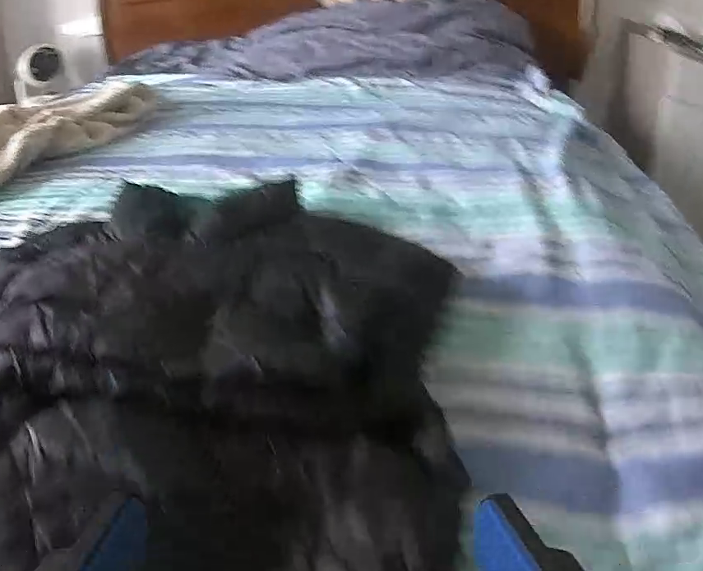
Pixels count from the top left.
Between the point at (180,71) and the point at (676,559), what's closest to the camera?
point at (676,559)
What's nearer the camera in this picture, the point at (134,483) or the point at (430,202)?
point at (134,483)
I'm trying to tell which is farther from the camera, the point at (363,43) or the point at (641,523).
point at (363,43)
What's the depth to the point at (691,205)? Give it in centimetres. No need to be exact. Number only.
142
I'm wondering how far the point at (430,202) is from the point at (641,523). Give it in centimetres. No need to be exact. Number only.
46
